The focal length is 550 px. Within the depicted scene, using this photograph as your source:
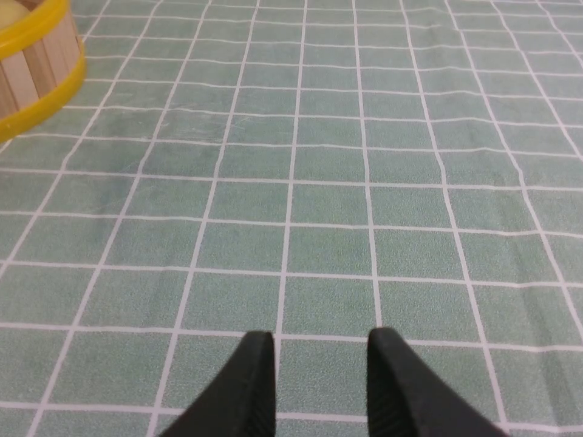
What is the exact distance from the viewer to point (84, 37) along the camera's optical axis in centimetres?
50.2

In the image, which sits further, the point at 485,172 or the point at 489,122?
the point at 489,122

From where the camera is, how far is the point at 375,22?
51.6 centimetres

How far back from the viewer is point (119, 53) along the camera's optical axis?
18.83 inches

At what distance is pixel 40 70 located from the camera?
37.9cm

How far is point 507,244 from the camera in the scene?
0.965 feet

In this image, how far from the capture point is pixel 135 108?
0.410 metres

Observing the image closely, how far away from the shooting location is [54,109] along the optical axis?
40.3 centimetres

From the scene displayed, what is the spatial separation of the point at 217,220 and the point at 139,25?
0.291m

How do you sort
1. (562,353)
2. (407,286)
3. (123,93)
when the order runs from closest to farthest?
(562,353) → (407,286) → (123,93)

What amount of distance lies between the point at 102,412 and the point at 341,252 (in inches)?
5.44

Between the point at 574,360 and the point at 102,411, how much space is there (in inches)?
7.99

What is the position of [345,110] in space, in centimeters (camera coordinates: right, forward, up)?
(3.9, 40.3, 7.9)

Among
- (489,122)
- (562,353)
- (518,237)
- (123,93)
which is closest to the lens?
(562,353)

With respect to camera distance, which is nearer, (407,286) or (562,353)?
(562,353)

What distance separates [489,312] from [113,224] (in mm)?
207

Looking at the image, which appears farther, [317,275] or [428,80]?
[428,80]

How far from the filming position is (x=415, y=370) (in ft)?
0.309

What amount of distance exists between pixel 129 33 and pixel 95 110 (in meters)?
0.133

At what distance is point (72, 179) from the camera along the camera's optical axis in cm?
34.8

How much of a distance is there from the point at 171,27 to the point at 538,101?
0.327 meters

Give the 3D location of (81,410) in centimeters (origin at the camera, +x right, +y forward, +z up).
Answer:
(-8.7, 22.9, -8.0)

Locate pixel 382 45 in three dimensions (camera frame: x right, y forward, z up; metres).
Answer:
(0.079, 0.480, 0.150)
